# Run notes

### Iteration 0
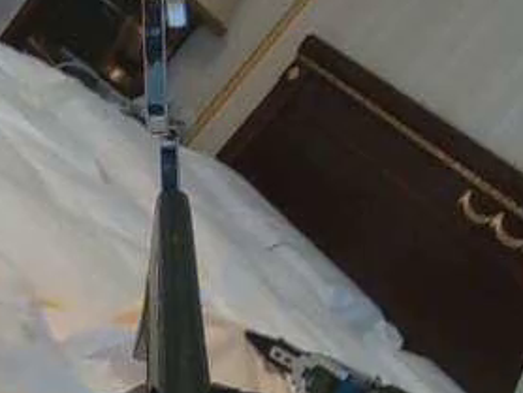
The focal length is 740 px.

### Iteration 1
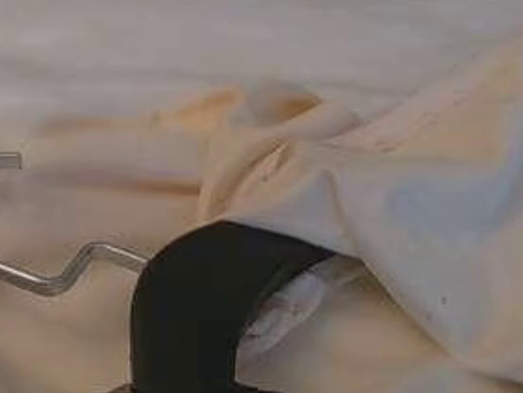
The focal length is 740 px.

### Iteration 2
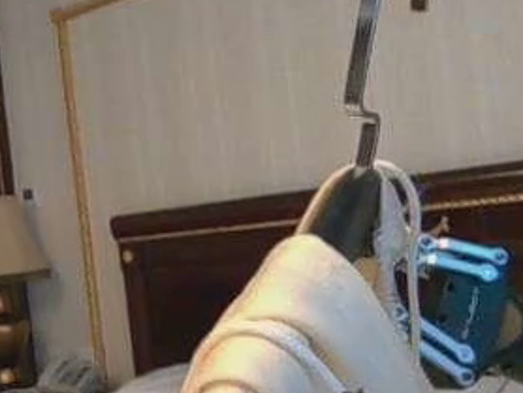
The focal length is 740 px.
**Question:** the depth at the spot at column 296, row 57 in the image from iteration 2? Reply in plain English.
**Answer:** The spot at column 296, row 57 in the image from iteration 2 sits about 2.30 m away.

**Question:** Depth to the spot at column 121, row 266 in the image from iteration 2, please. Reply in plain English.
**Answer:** 2.56 m, roughly.

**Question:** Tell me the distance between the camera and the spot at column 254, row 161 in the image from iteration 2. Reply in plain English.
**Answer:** Roughly 2.38 m.

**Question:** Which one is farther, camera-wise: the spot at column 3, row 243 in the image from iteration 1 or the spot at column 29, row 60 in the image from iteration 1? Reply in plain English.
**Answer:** The spot at column 29, row 60 in the image from iteration 1 is the more distant one.

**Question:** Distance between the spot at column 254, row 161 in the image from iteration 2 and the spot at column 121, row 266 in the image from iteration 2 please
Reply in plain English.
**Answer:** Looks like 0.61 m.

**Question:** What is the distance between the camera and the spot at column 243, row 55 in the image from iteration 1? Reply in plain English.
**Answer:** I'd say 0.54 m.

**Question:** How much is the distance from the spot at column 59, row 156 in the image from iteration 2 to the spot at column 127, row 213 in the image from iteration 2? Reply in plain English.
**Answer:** Best guess: 0.40 m.

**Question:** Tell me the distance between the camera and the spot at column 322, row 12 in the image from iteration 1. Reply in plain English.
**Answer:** I'd estimate 0.61 m.

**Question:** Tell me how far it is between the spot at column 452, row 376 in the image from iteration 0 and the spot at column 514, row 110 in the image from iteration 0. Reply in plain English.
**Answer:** roughly 0.77 m

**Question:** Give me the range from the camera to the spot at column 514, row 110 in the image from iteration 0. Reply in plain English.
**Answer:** It's roughly 2.22 m from the lens.

